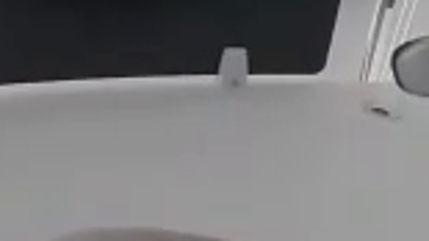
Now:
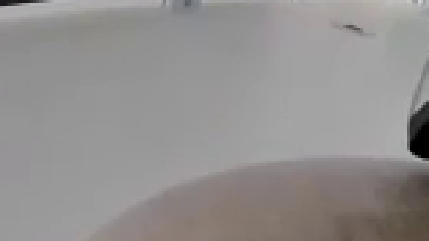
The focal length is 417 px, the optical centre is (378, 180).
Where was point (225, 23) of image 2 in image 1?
[264, 103]
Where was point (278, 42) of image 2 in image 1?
[305, 123]
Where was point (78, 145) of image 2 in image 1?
[100, 193]
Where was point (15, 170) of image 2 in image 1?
[55, 203]
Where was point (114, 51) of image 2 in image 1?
[158, 123]
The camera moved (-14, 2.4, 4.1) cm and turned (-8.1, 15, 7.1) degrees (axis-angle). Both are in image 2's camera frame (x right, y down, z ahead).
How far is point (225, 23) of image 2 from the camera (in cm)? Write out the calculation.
Match in image 1: (264, 103)
Lens distortion: too large to triangulate
Depth by eye ≈ 42.9 cm
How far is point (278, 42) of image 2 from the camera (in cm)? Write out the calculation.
Match in image 1: (305, 123)
Lens distortion: too large to triangulate
Depth by eye ≈ 42.5 cm
